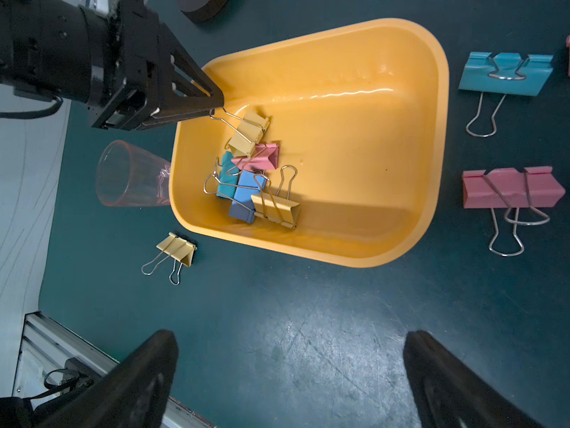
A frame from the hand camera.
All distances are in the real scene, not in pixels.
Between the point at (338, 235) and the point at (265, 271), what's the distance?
Approx. 9.0 centimeters

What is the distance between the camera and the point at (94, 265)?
Approx. 41.6 centimeters

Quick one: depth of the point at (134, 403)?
Approx. 6.9 centimeters

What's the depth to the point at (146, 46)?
Approx. 16.9 centimeters

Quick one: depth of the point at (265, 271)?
Approx. 26.7 centimeters

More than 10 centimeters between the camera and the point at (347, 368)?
Yes

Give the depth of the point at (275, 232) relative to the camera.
Approx. 24.9 centimeters

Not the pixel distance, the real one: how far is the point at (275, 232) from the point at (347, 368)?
Approx. 13.4 centimeters

